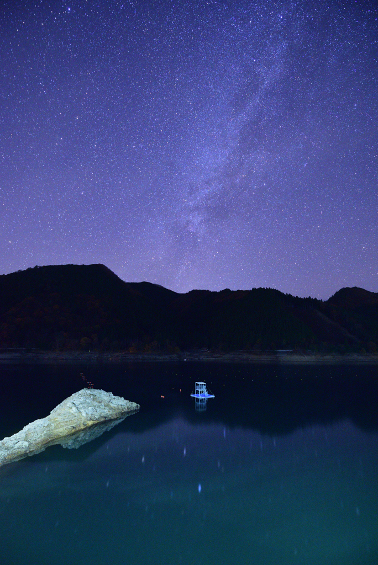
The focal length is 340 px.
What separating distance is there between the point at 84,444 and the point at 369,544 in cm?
2210

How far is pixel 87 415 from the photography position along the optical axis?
117 feet

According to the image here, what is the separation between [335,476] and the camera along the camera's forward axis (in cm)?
2442

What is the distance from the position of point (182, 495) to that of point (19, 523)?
8.90 meters

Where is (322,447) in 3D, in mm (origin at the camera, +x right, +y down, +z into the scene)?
(12288, 15239, 31375)

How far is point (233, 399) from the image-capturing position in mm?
56125

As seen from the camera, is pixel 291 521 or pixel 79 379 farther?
pixel 79 379

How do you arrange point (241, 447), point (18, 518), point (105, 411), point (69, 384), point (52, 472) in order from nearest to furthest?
point (18, 518) < point (52, 472) < point (241, 447) < point (105, 411) < point (69, 384)

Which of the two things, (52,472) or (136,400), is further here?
(136,400)

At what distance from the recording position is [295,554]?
14914 mm

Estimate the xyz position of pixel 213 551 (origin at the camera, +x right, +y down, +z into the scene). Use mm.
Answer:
(1111, 12168, 15391)

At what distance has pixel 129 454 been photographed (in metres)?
27.9

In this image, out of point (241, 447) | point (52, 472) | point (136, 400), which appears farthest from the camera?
point (136, 400)

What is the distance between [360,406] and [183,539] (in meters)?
44.8

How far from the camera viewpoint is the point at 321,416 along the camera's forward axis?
1762 inches

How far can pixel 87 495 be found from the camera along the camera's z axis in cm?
2012

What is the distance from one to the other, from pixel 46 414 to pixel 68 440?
13108mm

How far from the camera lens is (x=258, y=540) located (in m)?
16.2

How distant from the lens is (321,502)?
20031 mm

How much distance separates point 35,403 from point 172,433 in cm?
2548

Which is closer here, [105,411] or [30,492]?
[30,492]

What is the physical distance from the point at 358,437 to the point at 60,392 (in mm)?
46704

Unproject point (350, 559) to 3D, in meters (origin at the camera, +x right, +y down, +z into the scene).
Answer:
(6.96, 11.94, 14.68)
